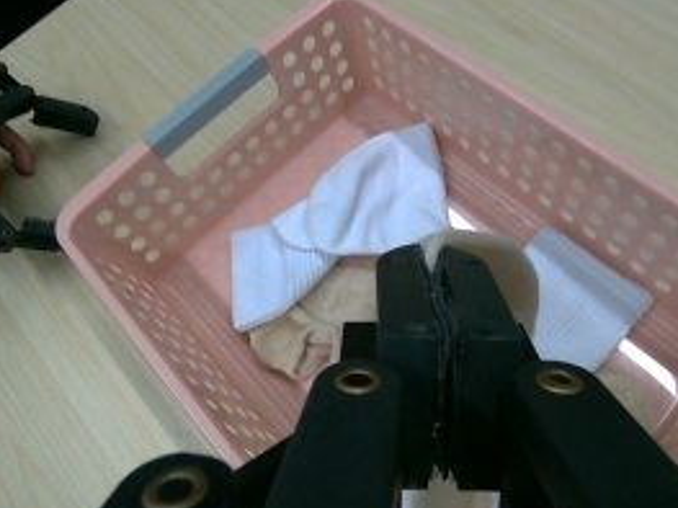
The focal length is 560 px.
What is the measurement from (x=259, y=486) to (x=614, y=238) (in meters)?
0.26

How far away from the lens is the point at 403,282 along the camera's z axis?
0.310 ft

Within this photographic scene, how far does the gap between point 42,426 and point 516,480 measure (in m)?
0.34

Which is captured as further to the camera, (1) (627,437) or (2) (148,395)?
(2) (148,395)

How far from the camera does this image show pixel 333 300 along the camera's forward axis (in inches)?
12.63

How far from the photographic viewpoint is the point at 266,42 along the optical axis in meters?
0.32

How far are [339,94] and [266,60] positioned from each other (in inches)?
2.56

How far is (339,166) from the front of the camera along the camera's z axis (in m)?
0.34

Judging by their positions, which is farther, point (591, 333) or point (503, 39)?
point (503, 39)

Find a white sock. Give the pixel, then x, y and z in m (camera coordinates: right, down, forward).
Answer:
[367,207], at (0.017, -0.027, 0.328)

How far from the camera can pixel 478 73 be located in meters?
0.27

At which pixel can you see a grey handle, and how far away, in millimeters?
(207, 99), 306 millimeters

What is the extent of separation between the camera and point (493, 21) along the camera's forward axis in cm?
39.0

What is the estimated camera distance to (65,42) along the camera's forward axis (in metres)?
0.48

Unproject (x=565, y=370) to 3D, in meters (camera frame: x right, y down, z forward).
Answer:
(0.030, 0.015, 0.071)

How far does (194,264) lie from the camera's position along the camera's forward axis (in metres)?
0.36

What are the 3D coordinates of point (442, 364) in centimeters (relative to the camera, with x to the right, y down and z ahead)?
(1.5, 1.6, 8.2)

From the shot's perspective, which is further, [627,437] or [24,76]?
[24,76]

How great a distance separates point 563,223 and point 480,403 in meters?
0.25
